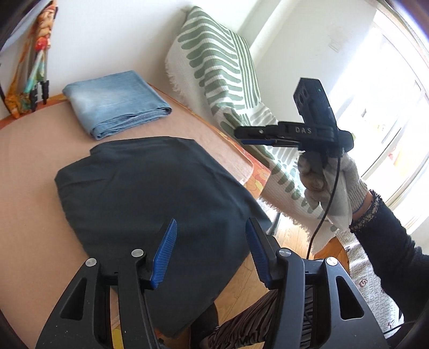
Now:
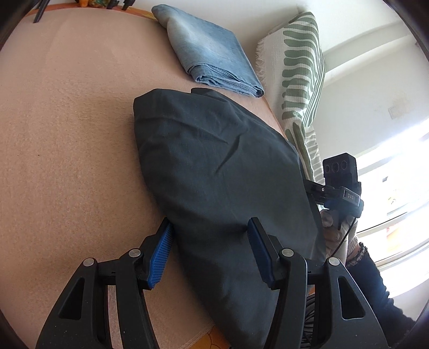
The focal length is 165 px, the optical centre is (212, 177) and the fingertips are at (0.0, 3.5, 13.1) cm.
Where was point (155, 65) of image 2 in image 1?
[67, 144]
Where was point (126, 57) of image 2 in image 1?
[49, 149]
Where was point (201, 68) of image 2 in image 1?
[96, 129]
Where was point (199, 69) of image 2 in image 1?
[95, 130]
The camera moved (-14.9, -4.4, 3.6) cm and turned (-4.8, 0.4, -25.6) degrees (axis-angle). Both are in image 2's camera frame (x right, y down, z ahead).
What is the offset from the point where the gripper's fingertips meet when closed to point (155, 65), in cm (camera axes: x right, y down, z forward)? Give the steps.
Match in image 1: (67, 144)
Lens distortion: too large to triangulate
Depth ≈ 18.2 cm
Right of the camera ≈ -8.0 cm
Down from the camera ≈ -15.6 cm
From the fingertips = (right, down, depth) - fingertips = (-8.0, -15.6, 18.2) - (0.0, 3.5, 13.1) = (-8.0, -19.1, 5.1) cm
Between the fingers? no
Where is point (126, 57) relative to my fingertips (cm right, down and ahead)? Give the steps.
Match in image 1: (49, 149)
Lens distortion: too large to triangulate
Depth ≈ 15.1 cm
Right of the camera ≈ -11.1 cm
Down from the camera ≈ -15.6 cm
From the fingertips = (right, down, depth) - fingertips = (-11.1, -15.6, 15.1) - (0.0, 3.5, 13.1) = (-11.1, -19.1, 2.0) cm
Between the fingers? no
